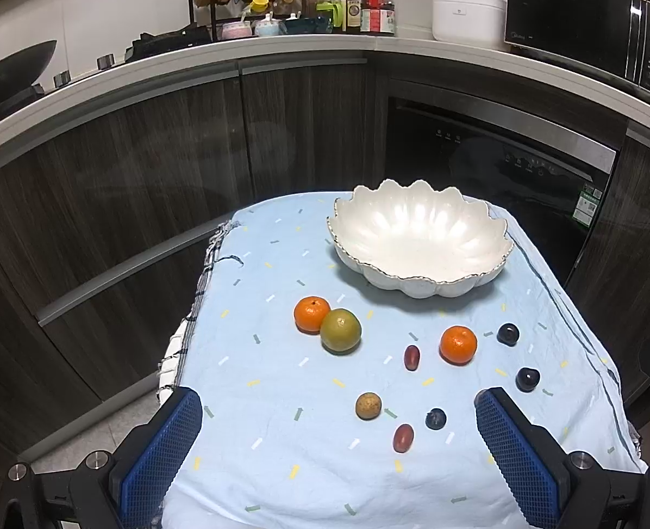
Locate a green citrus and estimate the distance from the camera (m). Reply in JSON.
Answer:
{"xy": [341, 331], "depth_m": 0.363}

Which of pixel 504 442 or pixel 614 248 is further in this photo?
pixel 614 248

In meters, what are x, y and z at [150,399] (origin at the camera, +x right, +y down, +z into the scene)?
(-0.514, 0.379, 0.821)

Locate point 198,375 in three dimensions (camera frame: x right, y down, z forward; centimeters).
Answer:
(-15.0, 12.6, 35.5)

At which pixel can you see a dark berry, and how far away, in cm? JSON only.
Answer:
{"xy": [436, 418], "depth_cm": 29.5}

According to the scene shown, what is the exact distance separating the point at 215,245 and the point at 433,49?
0.62m

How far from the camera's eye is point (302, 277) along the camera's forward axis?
0.49m

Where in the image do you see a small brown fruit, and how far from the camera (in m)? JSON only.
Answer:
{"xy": [368, 406], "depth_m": 0.303}

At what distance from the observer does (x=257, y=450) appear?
0.29 m

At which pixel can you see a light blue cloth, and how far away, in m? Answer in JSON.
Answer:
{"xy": [289, 458], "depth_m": 0.279}

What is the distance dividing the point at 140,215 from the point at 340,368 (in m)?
0.51

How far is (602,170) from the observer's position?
0.45m

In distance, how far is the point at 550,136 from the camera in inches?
20.40

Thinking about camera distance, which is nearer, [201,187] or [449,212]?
[449,212]

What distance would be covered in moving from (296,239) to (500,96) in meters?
0.52

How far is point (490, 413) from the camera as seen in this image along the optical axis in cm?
9.1

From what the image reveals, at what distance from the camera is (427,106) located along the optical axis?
731mm

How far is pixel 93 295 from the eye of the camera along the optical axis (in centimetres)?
59.5

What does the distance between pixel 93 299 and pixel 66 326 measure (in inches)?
3.85

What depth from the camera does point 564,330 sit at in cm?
37.7

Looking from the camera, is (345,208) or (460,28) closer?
(345,208)

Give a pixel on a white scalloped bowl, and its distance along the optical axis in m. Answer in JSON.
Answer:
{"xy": [419, 243], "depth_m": 0.545}
